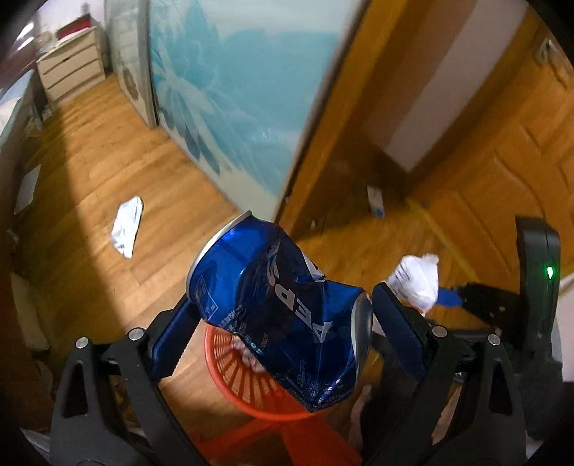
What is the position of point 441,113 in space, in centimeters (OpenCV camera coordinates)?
(57.5, -43.4, 58.1)

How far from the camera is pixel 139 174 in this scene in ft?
2.271

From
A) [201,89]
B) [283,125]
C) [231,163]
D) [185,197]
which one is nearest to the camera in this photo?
[283,125]

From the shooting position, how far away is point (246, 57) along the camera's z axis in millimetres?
294

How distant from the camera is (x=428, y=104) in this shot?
59.6 cm

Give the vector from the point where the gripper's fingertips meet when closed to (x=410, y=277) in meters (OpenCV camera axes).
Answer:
(0.109, 0.006, 0.037)

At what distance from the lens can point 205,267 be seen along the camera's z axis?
3.62 inches

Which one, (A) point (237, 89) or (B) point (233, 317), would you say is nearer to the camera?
(B) point (233, 317)

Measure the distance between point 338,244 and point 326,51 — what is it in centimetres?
61.1

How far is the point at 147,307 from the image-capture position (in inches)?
20.28

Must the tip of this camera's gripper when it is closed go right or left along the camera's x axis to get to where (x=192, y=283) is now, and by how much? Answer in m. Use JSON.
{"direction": "left", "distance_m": 0.043}

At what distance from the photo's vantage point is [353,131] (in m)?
0.341

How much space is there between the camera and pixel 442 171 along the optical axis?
28.37 inches

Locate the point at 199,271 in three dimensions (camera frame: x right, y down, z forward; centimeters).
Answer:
(-3.9, 1.8, 9.2)

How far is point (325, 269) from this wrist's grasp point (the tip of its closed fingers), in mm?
578

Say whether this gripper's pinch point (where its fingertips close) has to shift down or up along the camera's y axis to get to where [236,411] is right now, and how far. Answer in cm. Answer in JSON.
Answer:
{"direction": "down", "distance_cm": 45.9}

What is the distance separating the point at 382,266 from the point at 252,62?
0.734m

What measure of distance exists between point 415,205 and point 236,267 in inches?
40.92

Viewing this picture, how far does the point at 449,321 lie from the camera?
68.5 centimetres

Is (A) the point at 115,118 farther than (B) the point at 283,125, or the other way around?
(A) the point at 115,118

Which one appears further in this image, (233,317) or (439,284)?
(439,284)

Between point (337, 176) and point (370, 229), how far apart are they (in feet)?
1.232

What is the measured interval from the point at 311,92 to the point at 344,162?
0.711 feet

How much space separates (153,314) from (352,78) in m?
0.695

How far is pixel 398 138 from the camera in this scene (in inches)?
30.93

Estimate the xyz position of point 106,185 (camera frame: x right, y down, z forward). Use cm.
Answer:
(-70.3, -17.6, 63.8)

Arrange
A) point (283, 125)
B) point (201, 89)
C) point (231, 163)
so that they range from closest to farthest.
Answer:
point (283, 125) < point (201, 89) < point (231, 163)
